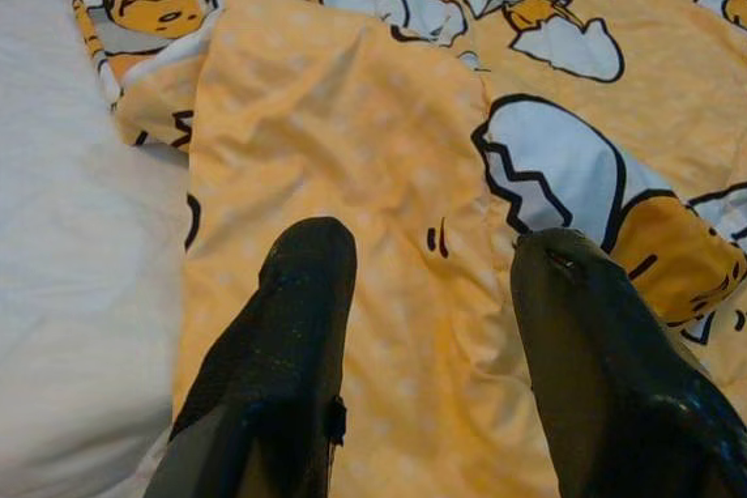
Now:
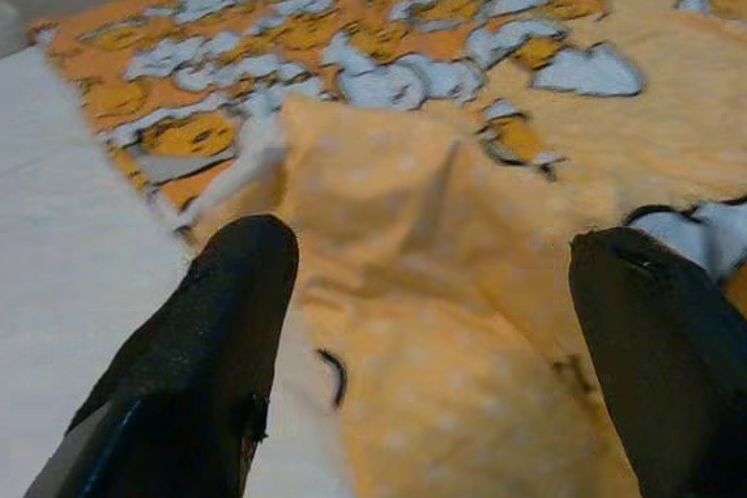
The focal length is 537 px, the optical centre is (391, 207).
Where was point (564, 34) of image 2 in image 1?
[569, 1]
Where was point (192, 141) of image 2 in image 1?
[159, 20]
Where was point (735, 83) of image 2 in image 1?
[710, 94]
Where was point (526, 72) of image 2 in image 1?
[512, 31]
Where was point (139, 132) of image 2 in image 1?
out of view
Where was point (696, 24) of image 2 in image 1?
[703, 23]
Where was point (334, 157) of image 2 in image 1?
[246, 70]
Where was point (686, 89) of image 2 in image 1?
[659, 88]
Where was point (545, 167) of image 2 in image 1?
hidden
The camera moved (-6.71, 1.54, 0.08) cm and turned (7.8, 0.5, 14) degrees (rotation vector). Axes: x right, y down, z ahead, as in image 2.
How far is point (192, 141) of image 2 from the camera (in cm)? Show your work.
Same point in image 1: (159, 20)
Lens distortion: small
With the camera's turn undone = (159, 20) rotated by (-7.8, -0.5, -14) degrees = (132, 157)
Parallax in x = 132 - 192 = -60 px
Pixels from centre = 132 - 391 = -259 px
Depth = (focal length * move right - pixels from centre * move ahead) / parallax = (537 * (-6.71) - (-259) * 0.08) / (-60) = (-3603.27 - (-20.72)) / (-60) = -3582.55 / (-60) = 59.7 cm
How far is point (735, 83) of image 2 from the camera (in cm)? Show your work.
Same point in image 1: (710, 94)
Lens distortion: small
With the camera's turn undone = (710, 94) rotated by (-7.8, -0.5, -14) degrees = (668, 98)
Parallax in x = 668 - 735 = -67 px
Pixels from centre = 668 - 391 = 277 px
Depth = (focal length * move right - pixels from centre * move ahead) / parallax = (537 * (-6.71) - 277 * 0.08) / (-67) = (-3603.27 - 22.16) / (-67) = -3625.43 / (-67) = 54.1 cm
